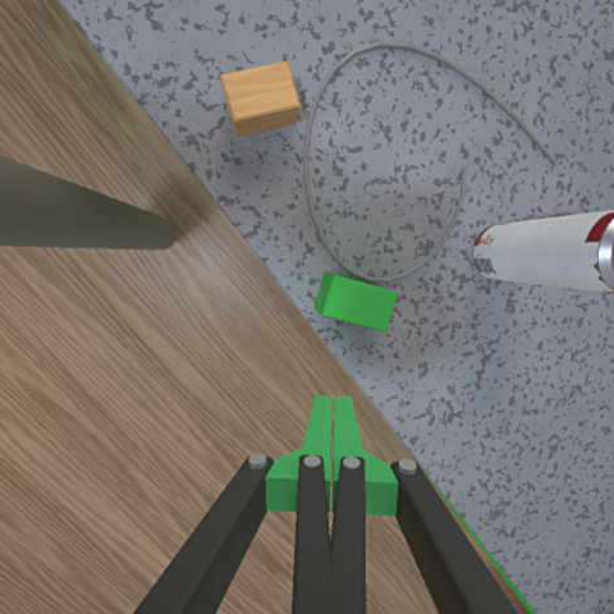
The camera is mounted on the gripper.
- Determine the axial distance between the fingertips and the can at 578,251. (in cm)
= 10.5
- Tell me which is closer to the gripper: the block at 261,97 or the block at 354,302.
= block at 354,302
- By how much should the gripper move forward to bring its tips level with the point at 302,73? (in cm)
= 19.3
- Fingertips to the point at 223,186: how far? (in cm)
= 22.1
